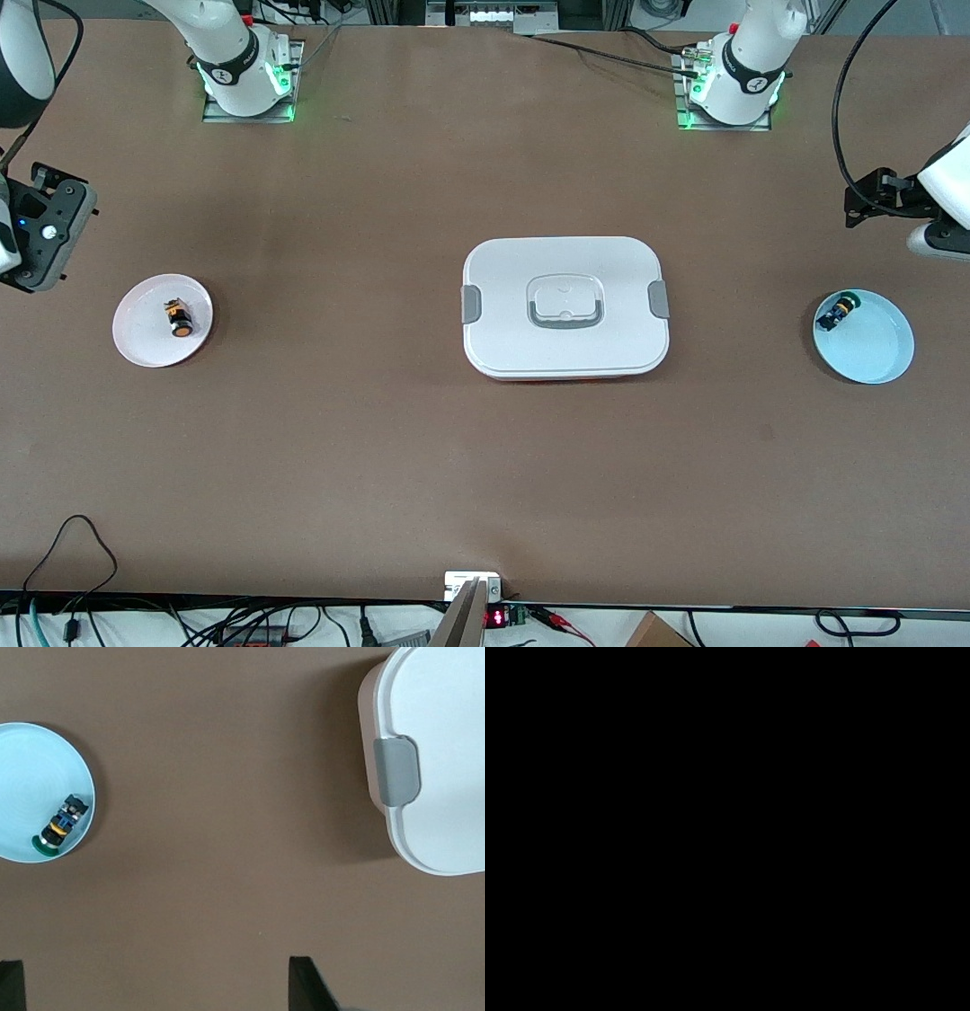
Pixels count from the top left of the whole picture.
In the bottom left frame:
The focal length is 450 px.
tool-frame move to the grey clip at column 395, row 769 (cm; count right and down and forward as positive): (20, -7, 25)
